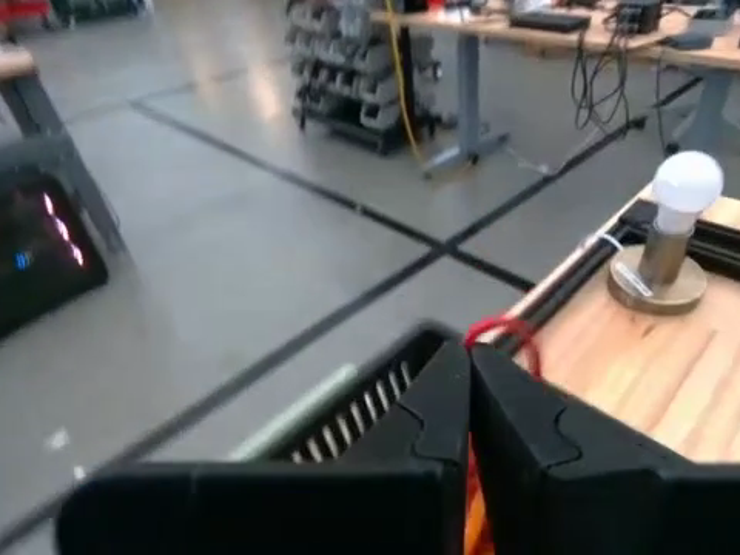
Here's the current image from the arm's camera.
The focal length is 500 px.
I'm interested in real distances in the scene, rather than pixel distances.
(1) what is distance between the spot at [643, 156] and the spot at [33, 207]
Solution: roughly 9.4 ft
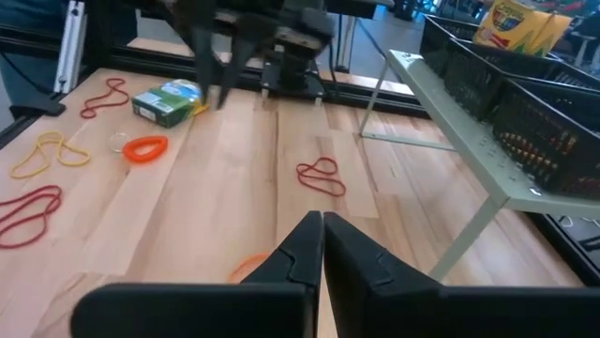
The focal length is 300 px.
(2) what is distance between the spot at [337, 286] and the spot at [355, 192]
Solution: roughly 1.2 ft
